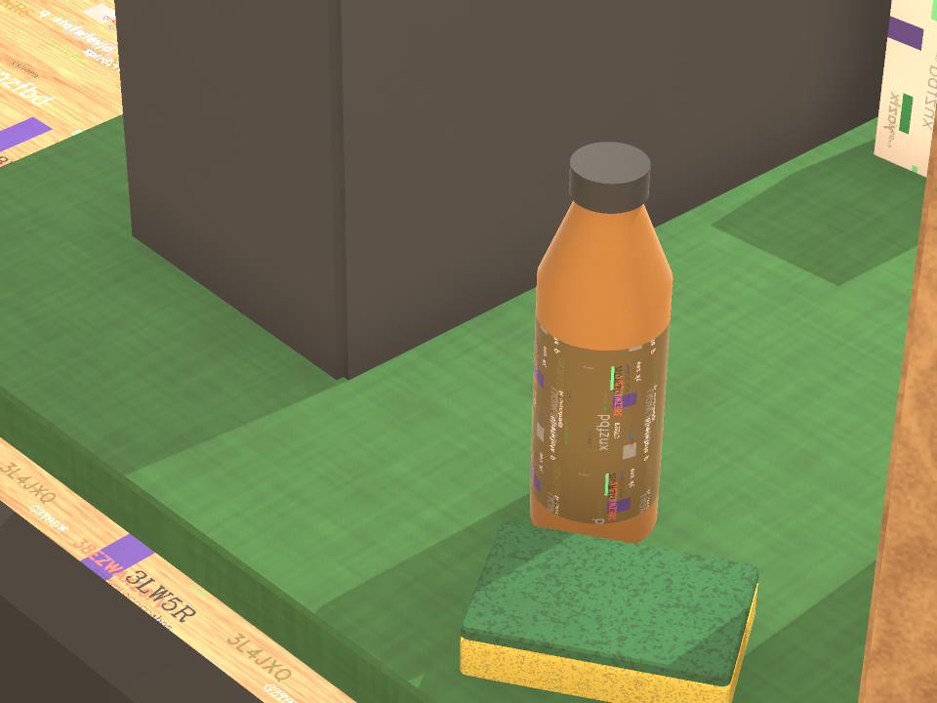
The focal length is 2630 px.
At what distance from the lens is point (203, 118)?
114.8cm

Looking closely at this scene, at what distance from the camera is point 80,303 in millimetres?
1194

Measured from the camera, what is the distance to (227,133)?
3.730 feet

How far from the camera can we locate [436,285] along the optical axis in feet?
3.803

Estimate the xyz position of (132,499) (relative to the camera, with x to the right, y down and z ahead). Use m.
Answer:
(-0.140, 0.061, 1.090)

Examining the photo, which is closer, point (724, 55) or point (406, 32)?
point (406, 32)

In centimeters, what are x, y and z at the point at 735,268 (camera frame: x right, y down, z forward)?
(12.4, -3.9, 122.3)

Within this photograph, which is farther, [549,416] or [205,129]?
[205,129]

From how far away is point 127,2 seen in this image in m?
1.159

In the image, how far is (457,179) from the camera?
1136mm

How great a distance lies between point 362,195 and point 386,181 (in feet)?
0.043

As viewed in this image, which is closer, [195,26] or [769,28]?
[195,26]

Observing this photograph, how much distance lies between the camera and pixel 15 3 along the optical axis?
9.841ft

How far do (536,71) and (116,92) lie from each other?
5.754 feet

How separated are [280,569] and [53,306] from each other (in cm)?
21.6

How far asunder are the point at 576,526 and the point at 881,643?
0.735ft

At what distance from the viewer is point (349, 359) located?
1.142 m
